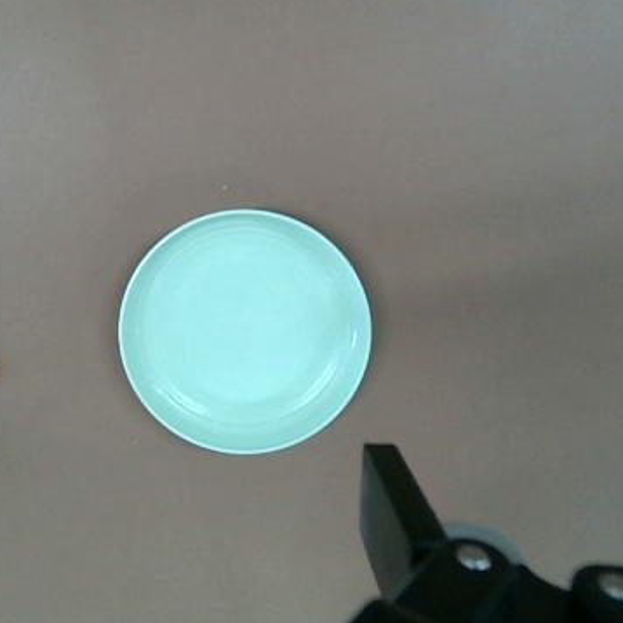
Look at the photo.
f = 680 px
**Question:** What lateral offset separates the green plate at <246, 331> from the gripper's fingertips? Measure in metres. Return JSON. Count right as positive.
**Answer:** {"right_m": 0.040}

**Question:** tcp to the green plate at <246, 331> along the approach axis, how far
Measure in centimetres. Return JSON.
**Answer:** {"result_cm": 37.9}

